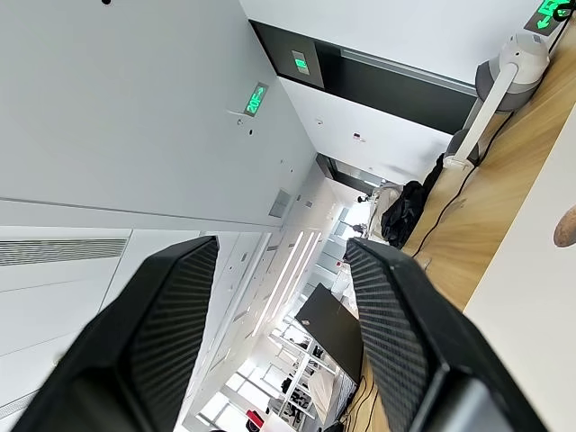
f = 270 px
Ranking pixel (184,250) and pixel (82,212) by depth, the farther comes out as pixel (82,212).
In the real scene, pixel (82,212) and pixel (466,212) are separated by 198.7 centimetres, point to point.
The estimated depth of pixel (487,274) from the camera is 36.0 centimetres.
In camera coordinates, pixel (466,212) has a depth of 56.4 centimetres.
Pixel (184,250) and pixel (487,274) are 40.8 centimetres apart.
